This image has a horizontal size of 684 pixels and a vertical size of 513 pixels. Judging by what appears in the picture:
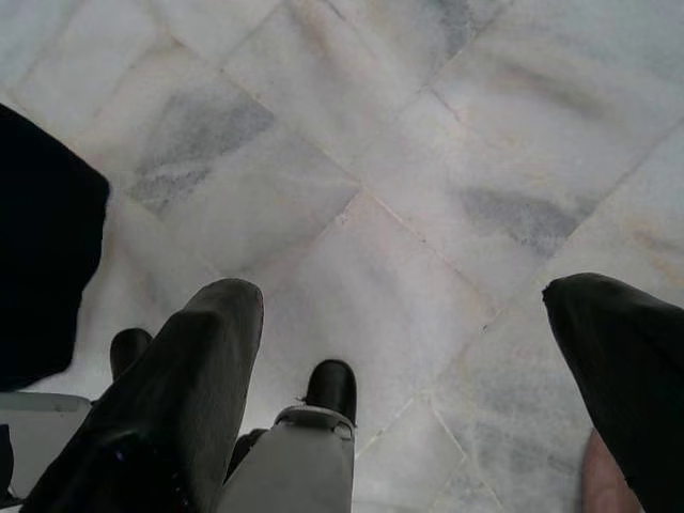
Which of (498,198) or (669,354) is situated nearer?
(669,354)

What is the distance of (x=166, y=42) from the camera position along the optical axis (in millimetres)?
664

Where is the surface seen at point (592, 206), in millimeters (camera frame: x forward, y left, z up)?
(641, -375, 66)

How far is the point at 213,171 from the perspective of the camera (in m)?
0.656

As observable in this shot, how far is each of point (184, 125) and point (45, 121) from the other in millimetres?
217

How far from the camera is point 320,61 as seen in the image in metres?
0.661

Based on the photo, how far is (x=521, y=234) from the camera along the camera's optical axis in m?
0.634

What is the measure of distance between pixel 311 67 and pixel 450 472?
0.633 m

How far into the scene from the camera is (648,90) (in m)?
0.654

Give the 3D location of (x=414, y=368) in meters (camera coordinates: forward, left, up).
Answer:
(0.615, -0.102, -0.168)

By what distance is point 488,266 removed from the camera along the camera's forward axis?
0.630m

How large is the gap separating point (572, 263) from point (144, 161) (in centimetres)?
66.4

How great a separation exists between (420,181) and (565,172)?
0.219 meters

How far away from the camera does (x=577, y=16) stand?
65.8 cm

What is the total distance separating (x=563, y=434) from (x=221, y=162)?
642 mm

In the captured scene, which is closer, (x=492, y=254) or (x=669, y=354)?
(x=669, y=354)

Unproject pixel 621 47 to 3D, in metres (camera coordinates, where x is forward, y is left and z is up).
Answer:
(0.655, -0.427, 0.311)

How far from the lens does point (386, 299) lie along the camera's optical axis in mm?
629

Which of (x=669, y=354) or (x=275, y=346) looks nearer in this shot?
(x=669, y=354)

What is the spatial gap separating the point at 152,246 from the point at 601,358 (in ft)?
2.158

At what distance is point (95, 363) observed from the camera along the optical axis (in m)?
0.634
